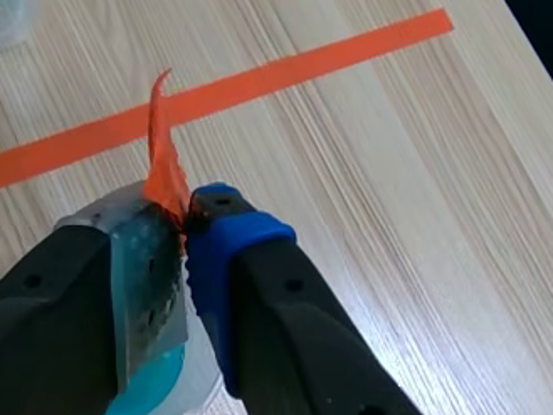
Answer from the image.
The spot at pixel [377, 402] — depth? 7.0 cm.
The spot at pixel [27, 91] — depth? 38.2 cm.
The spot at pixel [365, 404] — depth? 6.9 cm.
